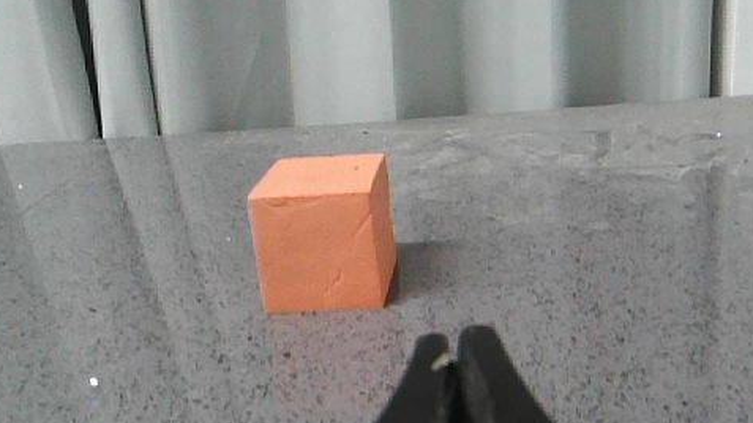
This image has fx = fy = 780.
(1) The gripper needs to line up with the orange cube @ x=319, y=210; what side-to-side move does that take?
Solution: left 6.9 cm
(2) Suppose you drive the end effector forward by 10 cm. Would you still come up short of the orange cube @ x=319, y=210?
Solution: yes
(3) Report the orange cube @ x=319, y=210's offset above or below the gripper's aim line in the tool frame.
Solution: down 7.5 cm
